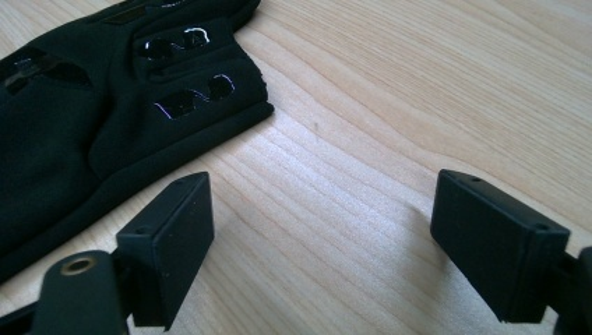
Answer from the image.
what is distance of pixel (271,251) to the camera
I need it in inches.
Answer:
Approximately 4.0 inches.
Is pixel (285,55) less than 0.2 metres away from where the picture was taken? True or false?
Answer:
True.
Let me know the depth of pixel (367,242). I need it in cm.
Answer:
Approximately 10.4 centimetres.
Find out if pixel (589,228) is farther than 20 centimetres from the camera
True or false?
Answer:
False.
